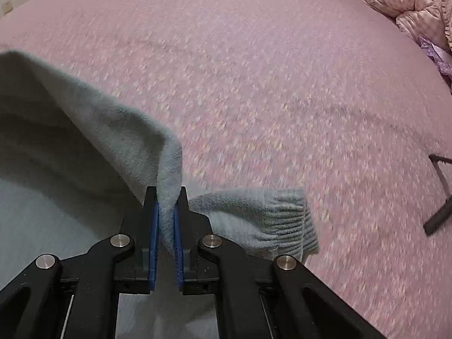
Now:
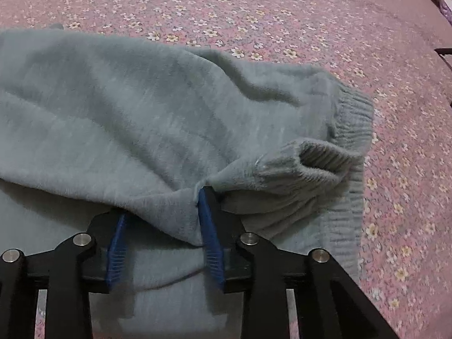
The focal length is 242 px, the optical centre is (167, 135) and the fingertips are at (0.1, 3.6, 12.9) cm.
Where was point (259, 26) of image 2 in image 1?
[244, 166]
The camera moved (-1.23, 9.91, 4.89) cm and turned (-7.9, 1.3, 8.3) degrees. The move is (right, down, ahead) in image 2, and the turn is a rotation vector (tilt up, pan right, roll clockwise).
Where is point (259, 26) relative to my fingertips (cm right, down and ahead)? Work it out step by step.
Same point in image 1: (244, 166)
Lens distortion: too large to triangulate
Estimated depth ≈ 22.2 cm
Right of the camera ≈ 9.6 cm
Down from the camera ≈ -11.4 cm
From the fingertips = (right, down, depth) - fingertips = (9.6, -11.4, 22.2) - (0.1, 3.6, 12.9) = (9.5, -15.0, 9.3) cm
Would closing now pinch that exact spot? no
